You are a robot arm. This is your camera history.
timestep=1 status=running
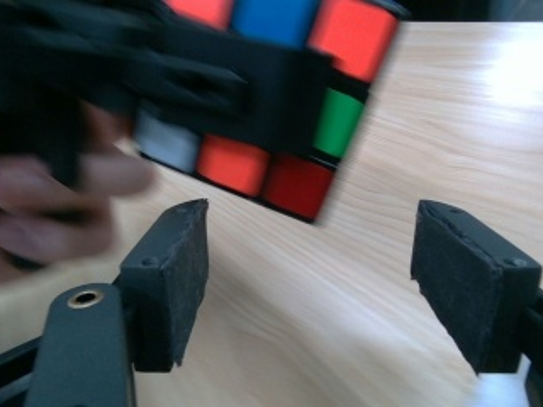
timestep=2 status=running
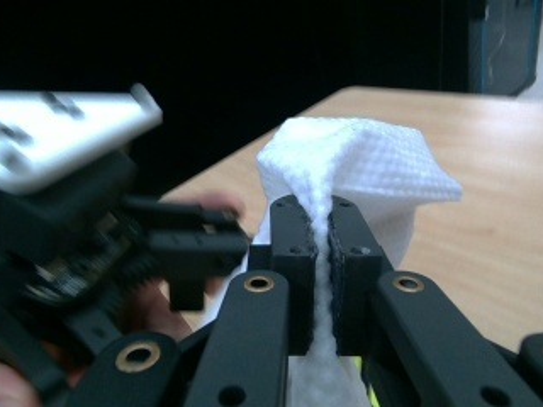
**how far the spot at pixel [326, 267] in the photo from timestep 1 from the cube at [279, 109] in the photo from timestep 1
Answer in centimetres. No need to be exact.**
15 cm

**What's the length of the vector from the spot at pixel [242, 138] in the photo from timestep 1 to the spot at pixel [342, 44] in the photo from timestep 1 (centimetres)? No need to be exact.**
3 cm

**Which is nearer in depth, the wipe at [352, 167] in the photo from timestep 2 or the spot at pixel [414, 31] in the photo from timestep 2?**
the wipe at [352, 167] in the photo from timestep 2

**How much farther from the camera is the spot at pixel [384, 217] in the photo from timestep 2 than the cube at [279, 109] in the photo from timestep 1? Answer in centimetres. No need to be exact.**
7 cm

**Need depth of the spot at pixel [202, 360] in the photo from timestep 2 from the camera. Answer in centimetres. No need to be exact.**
5 cm

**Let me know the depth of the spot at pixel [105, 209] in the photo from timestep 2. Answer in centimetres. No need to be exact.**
13 cm

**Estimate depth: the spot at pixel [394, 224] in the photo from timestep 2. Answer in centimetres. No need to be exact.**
14 cm

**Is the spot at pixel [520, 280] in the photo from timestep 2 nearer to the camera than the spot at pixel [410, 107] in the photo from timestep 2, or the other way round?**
the spot at pixel [520, 280] in the photo from timestep 2

